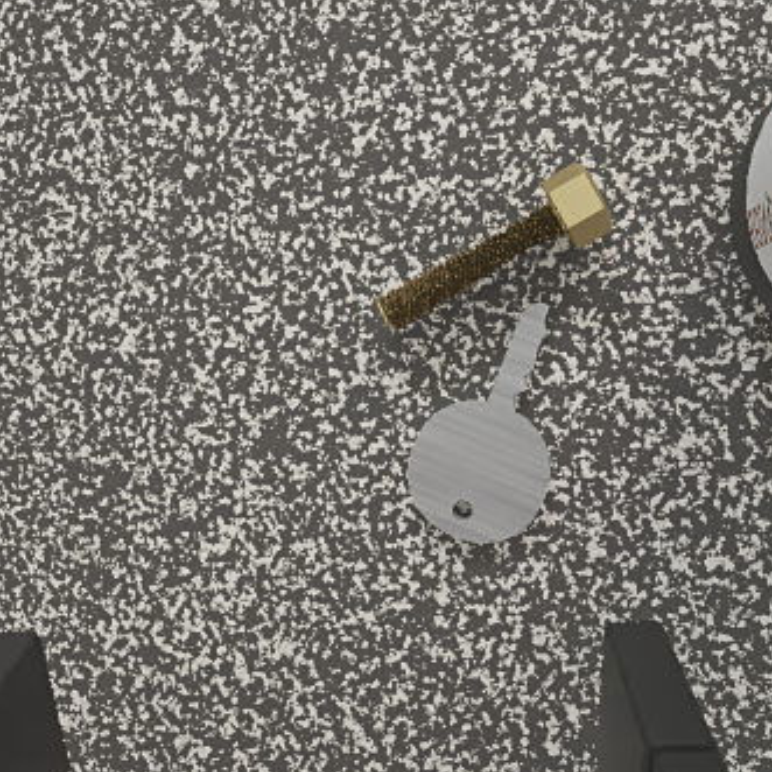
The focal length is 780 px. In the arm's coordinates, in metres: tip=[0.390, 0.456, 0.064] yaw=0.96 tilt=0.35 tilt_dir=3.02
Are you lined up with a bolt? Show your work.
Bolt: pixel (560, 213)
Spot straight below the gripper: (401, 589)
Gap right in the image ~ 0.034 m
Gap up in the image ~ 0.072 m
Image right, in the arm's axes = (cos(yaw), sin(yaw)) = (cos(0.96), sin(0.96)) = (0.574, 0.819)
Image up, in the arm's axes = (-sin(yaw), cos(yaw)) = (-0.819, 0.574)
Move = gap right * image right + gap up * image up = 0.034 * (0.574, 0.819) + 0.072 * (-0.819, 0.574) = (-0.039, 0.069) m
Goal = tip + move = (0.390, 0.456) + (-0.039, 0.069) = (0.351, 0.525) m
Distance to move = sqrt((-0.039)**2 + 0.069**2) = 0.079 m
Lined up (within 0.02 m)? 0.079 >= 0.02, so no
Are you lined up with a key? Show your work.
Key: pixel (486, 453)
Spot straight below the gripper: (401, 589)
Gap right in the image ~ 0.018 m
Gap up in the image ~ 0.028 m
Image right, in the arm's axes = (cos(yaw), sin(yaw)) = (cos(0.96), sin(0.96)) = (0.574, 0.819)
Image up, in the arm's axes = (-sin(yaw), cos(yaw)) = (-0.819, 0.574)
Move = gap right * image right + gap up * image up = 0.018 * (0.574, 0.819) + 0.028 * (-0.819, 0.574) = (-0.013, 0.031) m
Goal = tip + move = (0.390, 0.456) + (-0.013, 0.031) = (0.377, 0.487) m
Distance to move = sqrt((-0.013)**2 + 0.031**2) = 0.034 m
Lined up (within 0.02 m)? 0.034 >= 0.02, so no
